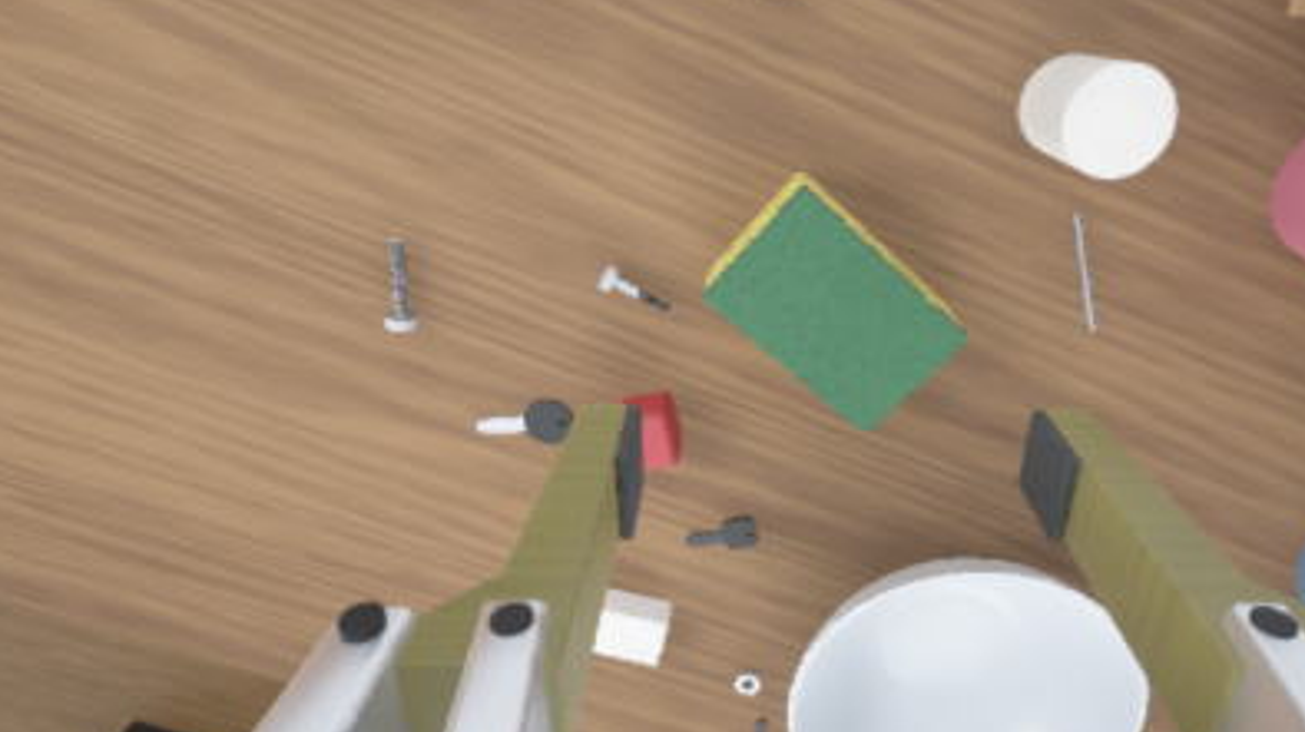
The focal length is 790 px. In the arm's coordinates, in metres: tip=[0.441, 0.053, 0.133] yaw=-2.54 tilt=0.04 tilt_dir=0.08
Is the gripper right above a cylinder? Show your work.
Cylinder: pixel (1097, 114)
Going straight down, the gripper lands at: (797, 195)
Error right in the image ≈ 0.105 m
Error up in the image ≈ 0.036 m
Image right, in the arm's axes = (cos(yaw), sin(yaw)) = (cos(-2.54), sin(-2.54)) = (-0.824, -0.566)
Image up, in the arm's axes = (-sin(yaw), cos(yaw)) = (0.566, -0.824)
Move = error right * image right + error up * image up = 0.105 * (-0.824, -0.566) + 0.036 * (0.566, -0.824) = (-0.066, -0.089) m
Goal = tip + move = (0.441, 0.053) + (-0.066, -0.089) = (0.375, -0.036) m
Length of the move = sqrt((-0.066)^2 + (-0.089)^2) = 0.111 m
Lined up (within 0.02 m)? 0.111 >= 0.02, so no
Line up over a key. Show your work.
Key: pixel (534, 422)
Going straight down, the gripper lands at: (797, 195)
Error right in the image ≈ -0.127 m
Error up in the image ≈ -0.124 m
Image right, in the arm's axes = (cos(yaw), sin(yaw)) = (cos(-2.54), sin(-2.54)) = (-0.824, -0.566)
Image up, in the arm's axes = (-sin(yaw), cos(yaw)) = (0.566, -0.824)
Move = error right * image right + error up * image up = -0.127 * (-0.824, -0.566) + (-0.124) * (0.566, -0.824) = (0.034, 0.174) m
Goal = tip + move = (0.441, 0.053) + (0.034, 0.174) = (0.475, 0.227) m
Length of the move = sqrt(0.034^2 + 0.174^2) = 0.177 m
Already lined up (within 0.02 m)? 0.177 >= 0.02, so no
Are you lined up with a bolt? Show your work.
Bolt: pixel (630, 289)
Going straight down, the gripper lands at: (797, 195)
Error right in the image ≈ -0.074 m
Error up in the image ≈ -0.051 m
Image right, in the arm's axes = (cos(yaw), sin(yaw)) = (cos(-2.54), sin(-2.54)) = (-0.824, -0.566)
Image up, in the arm's axes = (-sin(yaw), cos(yaw)) = (0.566, -0.824)
Move = error right * image right + error up * image up = -0.074 * (-0.824, -0.566) + (-0.051) * (0.566, -0.824) = (0.032, 0.084) m
Goal = tip + move = (0.441, 0.053) + (0.032, 0.084) = (0.473, 0.137) m
Length of the move = sqrt(0.032^2 + 0.084^2) = 0.090 m
Lined up (within 0.02 m)? 0.090 >= 0.02, so no
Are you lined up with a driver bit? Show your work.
Driver bit: pixel (1081, 269)
Going straight down, the gripper lands at: (797, 195)
Error right in the image ≈ 0.132 m
Error up in the image ≈ -0.038 m
Image right, in the arm's axes = (cos(yaw), sin(yaw)) = (cos(-2.54), sin(-2.54)) = (-0.824, -0.566)
Image up, in the arm's axes = (-sin(yaw), cos(yaw)) = (0.566, -0.824)
Move = error right * image right + error up * image up = 0.132 * (-0.824, -0.566) + (-0.038) * (0.566, -0.824) = (-0.130, -0.043) m
Goal = tip + move = (0.441, 0.053) + (-0.130, -0.043) = (0.311, 0.010) m
Length of the move = sqrt((-0.130)^2 + (-0.043)^2) = 0.137 m
Lined up (within 0.02 m)? 0.137 >= 0.02, so no
